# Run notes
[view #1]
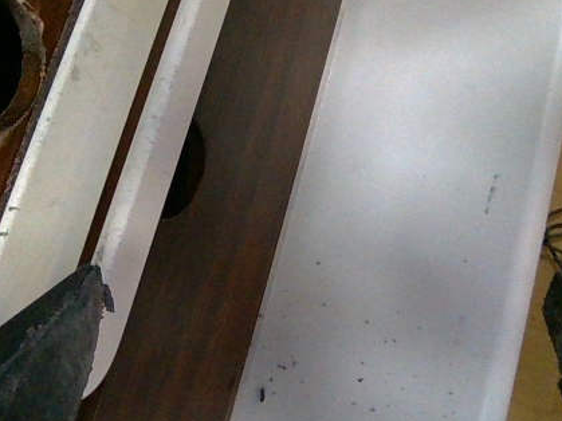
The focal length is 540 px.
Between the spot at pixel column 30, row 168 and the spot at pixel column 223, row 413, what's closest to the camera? That would be the spot at pixel column 30, row 168.
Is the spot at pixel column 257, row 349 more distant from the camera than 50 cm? no
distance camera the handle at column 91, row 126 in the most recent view That's 15 cm.
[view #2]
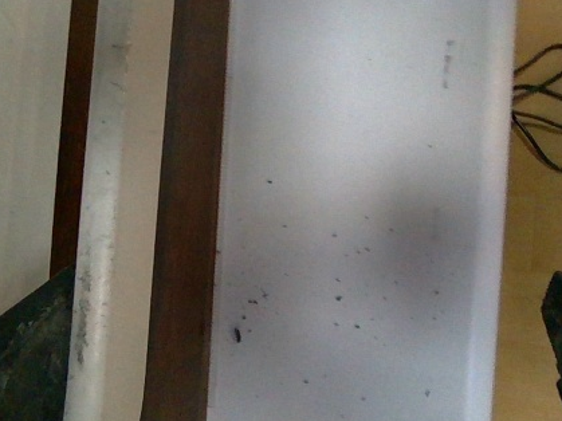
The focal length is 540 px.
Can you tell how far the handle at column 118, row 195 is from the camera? The depth is 9 cm.
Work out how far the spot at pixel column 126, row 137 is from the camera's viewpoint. It's about 9 cm away.
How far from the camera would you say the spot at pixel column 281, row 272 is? Roughly 25 cm from the viewpoint.
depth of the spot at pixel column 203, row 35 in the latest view I'd say 22 cm.
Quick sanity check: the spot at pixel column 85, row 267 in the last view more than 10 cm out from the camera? no
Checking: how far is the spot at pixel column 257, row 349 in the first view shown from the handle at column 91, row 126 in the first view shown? My estimate is 17 cm.
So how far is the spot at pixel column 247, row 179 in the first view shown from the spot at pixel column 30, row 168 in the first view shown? Straight line: 12 cm.
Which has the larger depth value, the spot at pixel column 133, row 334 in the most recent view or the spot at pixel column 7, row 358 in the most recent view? The spot at pixel column 133, row 334 in the most recent view is the farther one.
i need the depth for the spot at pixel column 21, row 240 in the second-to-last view 14 cm, roughly.
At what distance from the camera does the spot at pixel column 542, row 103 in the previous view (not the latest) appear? 26 cm from the camera.
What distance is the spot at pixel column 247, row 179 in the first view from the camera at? Depth: 25 cm.
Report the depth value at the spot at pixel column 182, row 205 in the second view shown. Approximately 22 cm.
